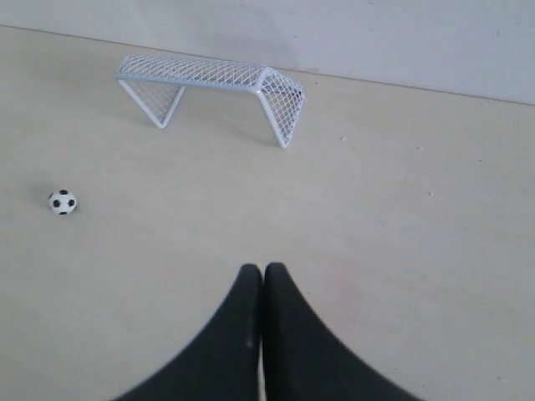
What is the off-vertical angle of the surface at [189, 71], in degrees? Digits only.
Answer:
73
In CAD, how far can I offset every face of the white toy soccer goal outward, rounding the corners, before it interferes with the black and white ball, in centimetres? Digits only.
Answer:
15.0
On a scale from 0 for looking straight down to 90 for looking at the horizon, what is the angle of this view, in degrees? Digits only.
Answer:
29
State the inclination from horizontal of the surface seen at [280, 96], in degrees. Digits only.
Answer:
90
